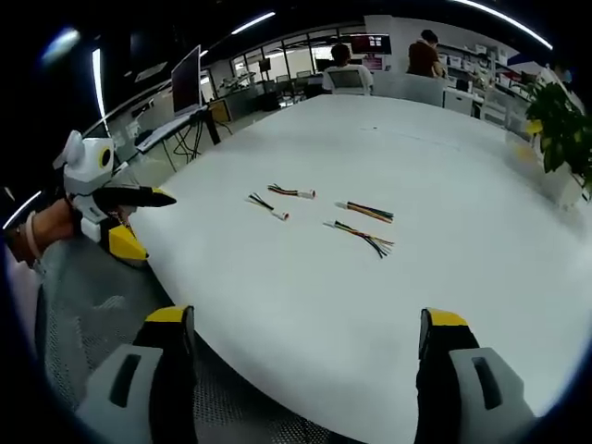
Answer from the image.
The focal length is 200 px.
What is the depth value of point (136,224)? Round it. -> Its depth is about 37 cm.
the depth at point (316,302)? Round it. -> The camera is 19 cm from point (316,302).
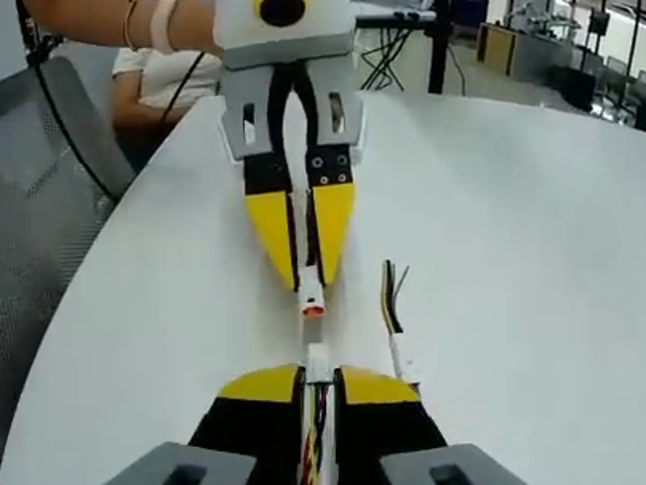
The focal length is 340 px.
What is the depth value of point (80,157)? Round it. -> Its depth is about 26 cm.
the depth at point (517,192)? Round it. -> The camera is 32 cm from point (517,192).
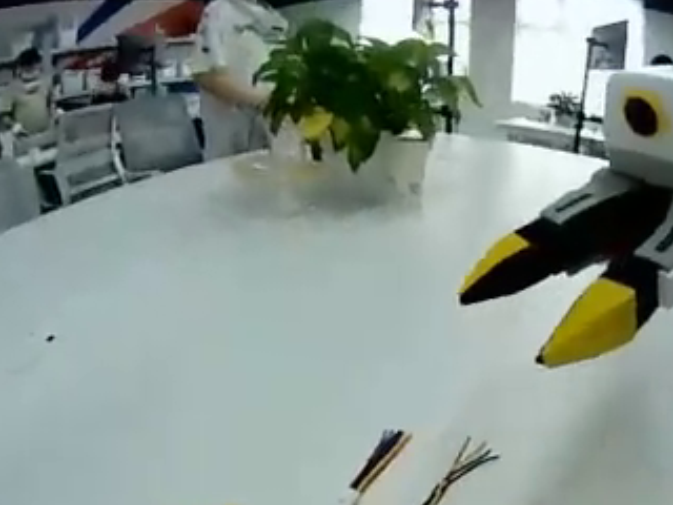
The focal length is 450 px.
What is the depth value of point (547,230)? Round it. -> Its depth is about 22 cm.
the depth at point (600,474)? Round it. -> The camera is 22 cm from point (600,474).
